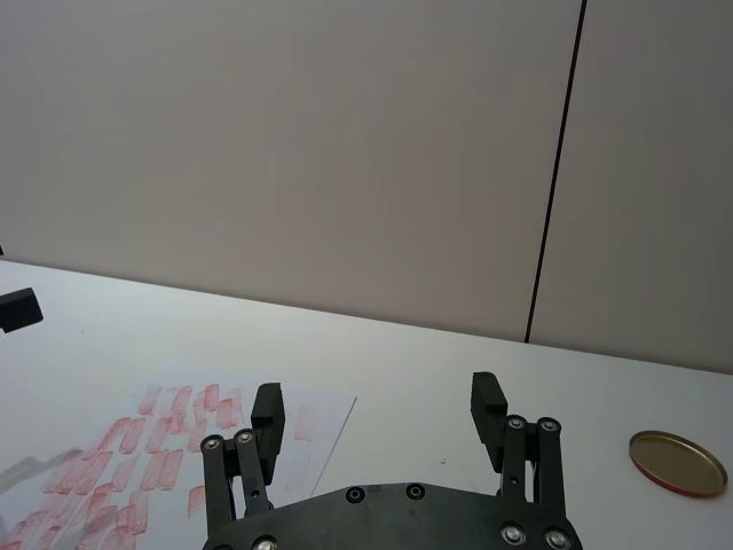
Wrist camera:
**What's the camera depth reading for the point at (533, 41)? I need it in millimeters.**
around 398 mm

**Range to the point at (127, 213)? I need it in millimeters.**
around 629 mm

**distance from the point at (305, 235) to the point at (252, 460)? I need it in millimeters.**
around 436 mm

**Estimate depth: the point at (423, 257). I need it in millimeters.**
around 516 mm

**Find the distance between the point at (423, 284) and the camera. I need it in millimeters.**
around 530 mm

